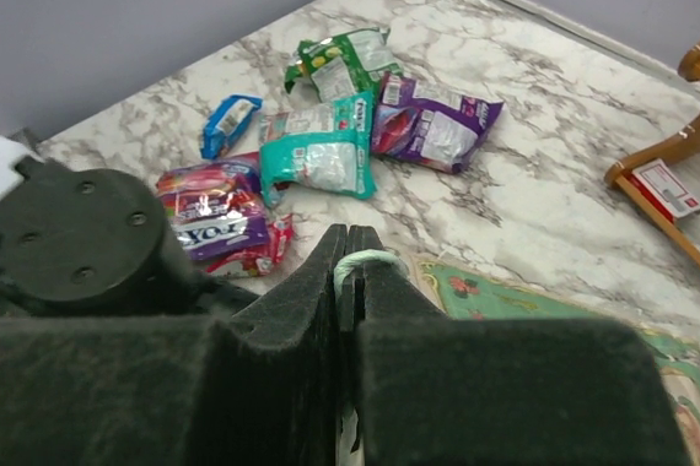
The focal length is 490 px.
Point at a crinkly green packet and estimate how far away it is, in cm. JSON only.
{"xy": [346, 64], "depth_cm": 61.9}
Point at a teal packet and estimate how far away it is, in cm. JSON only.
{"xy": [316, 147], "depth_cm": 56.1}
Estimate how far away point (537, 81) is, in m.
0.66
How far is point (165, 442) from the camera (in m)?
0.03
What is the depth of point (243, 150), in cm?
64.2
